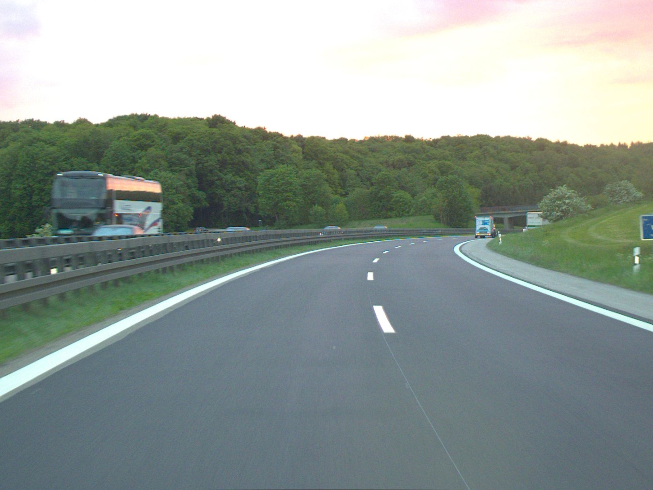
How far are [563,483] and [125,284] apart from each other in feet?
67.0

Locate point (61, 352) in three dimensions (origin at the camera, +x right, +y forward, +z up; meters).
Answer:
(-3.02, 15.90, -1.21)

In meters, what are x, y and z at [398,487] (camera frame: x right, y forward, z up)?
(0.41, 8.02, -1.38)

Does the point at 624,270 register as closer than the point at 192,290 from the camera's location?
No

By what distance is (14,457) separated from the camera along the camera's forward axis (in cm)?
890

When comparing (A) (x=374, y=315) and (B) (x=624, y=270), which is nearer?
(A) (x=374, y=315)

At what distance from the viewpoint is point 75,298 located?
22.8 m

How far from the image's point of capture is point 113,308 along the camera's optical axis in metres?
22.0

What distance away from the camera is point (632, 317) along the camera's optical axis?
22.6 meters

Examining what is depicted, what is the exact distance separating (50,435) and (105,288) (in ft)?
51.2

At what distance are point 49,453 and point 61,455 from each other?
0.09 meters

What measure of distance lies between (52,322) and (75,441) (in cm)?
907

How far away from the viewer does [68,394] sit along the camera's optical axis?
475 inches

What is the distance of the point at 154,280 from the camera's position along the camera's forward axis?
30251 millimetres

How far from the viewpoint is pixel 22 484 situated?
316 inches

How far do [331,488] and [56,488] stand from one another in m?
1.55

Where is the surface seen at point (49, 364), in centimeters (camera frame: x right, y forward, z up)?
(-290, 1462, -124)

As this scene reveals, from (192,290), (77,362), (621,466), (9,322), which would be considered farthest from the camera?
(192,290)

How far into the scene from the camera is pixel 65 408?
1129 centimetres

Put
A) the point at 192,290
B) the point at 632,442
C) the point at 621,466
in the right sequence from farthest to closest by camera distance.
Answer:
the point at 192,290 → the point at 632,442 → the point at 621,466

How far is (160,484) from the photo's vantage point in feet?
26.3

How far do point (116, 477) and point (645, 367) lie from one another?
8.06 metres

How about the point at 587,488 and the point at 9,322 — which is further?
the point at 9,322
